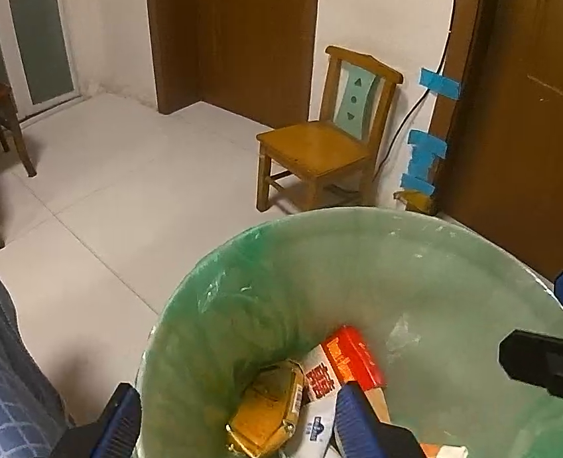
- Determine the additional camera distance of the spot at <546, 239> over the spot at <426, 85>. No need to be exact.
- 6 inches
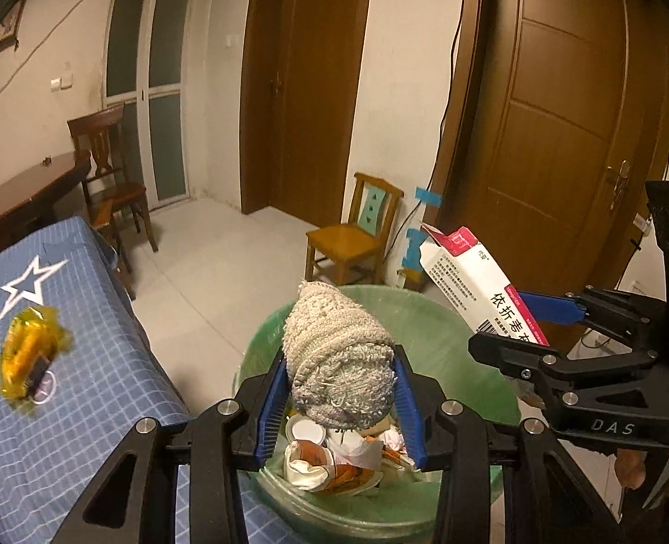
- Determine the additional camera distance of the spot at <331, 267> over the spot at <384, 479>. No need to be exact.
- 47 inches
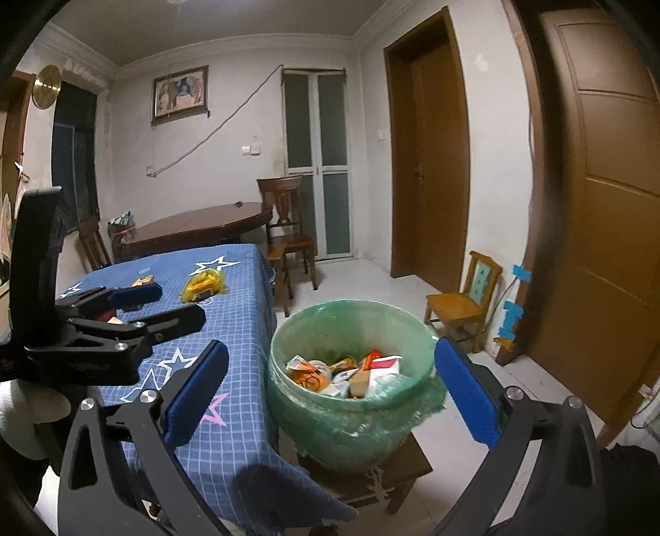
- Determine the additional camera distance of the spot at <158, 250> over the spot at <225, 266>. No need to be exact.
- 18 inches
